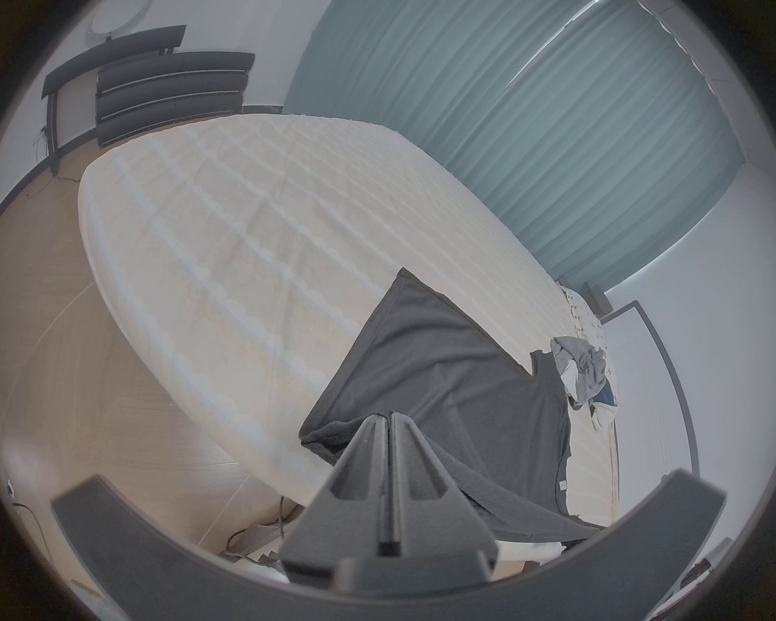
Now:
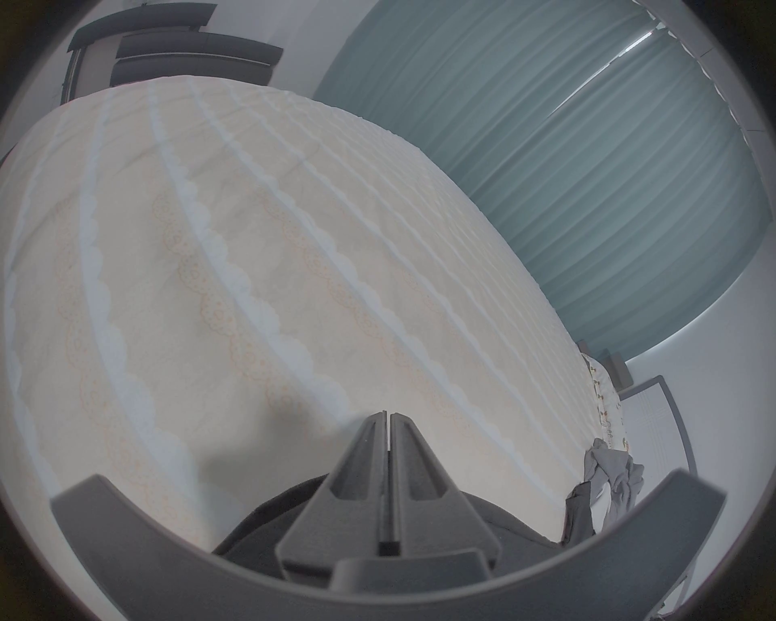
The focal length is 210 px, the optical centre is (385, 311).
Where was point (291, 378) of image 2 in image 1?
[387, 261]
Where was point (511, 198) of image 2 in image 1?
[482, 161]
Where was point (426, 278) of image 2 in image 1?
[421, 230]
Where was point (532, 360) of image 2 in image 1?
[493, 273]
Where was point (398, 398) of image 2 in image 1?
[419, 270]
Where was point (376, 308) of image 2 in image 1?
[404, 242]
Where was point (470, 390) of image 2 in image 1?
[449, 274]
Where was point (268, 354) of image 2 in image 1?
[379, 254]
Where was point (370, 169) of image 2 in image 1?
[377, 172]
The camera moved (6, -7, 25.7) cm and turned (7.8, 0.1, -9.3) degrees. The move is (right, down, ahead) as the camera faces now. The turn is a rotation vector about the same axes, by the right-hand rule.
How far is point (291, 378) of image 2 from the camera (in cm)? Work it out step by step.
Match in image 1: (387, 261)
Lens distortion: too large to triangulate
Depth by eye ≈ 10.1 cm
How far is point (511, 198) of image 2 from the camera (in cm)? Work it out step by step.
Match in image 1: (482, 161)
Lens distortion: too large to triangulate
Depth by eye ≈ 105.5 cm
